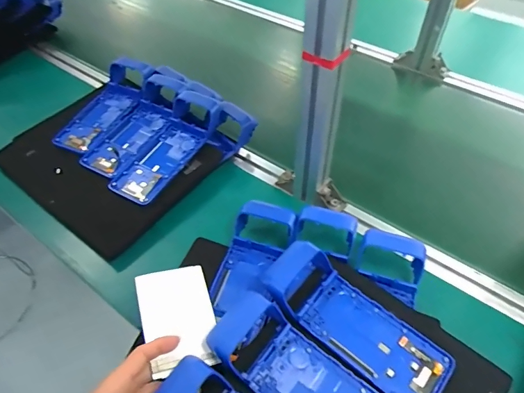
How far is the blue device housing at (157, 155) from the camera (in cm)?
65.6
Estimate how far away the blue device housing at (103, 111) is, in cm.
72.2
